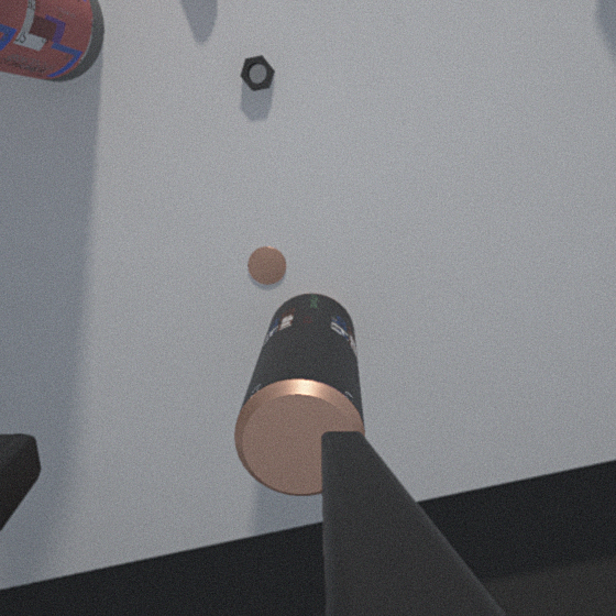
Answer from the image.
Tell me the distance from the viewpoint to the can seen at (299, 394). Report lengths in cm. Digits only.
21.2
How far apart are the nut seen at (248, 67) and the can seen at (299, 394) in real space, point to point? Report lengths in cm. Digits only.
18.4
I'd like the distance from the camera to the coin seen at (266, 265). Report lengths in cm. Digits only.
33.3
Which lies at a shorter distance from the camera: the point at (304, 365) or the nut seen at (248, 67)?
point at (304, 365)
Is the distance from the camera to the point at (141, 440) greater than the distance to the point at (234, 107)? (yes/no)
Yes
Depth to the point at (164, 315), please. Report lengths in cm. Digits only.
34.7
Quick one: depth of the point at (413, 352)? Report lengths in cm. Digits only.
34.7
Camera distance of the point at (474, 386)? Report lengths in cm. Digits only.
35.2
